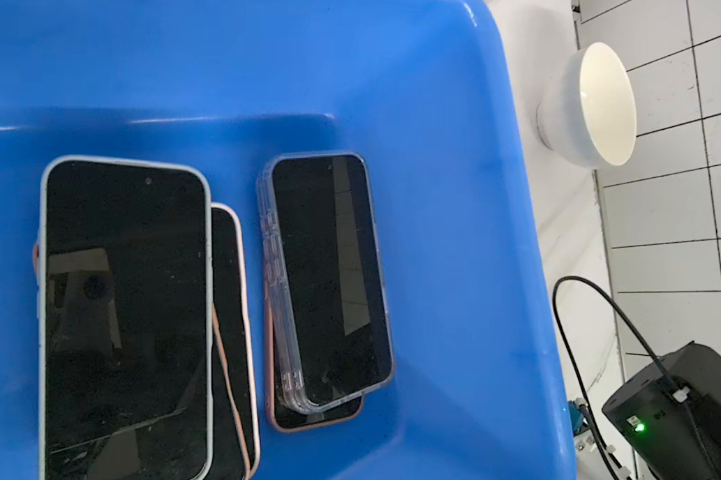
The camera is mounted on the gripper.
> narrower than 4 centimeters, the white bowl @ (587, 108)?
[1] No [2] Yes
[1]
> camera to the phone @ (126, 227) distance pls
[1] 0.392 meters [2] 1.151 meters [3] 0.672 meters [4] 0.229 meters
[4]
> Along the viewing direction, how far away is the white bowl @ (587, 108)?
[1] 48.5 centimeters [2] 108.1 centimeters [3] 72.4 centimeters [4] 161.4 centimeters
[1]
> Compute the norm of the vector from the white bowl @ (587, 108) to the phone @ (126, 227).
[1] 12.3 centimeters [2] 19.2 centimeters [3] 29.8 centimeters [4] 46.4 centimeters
[4]
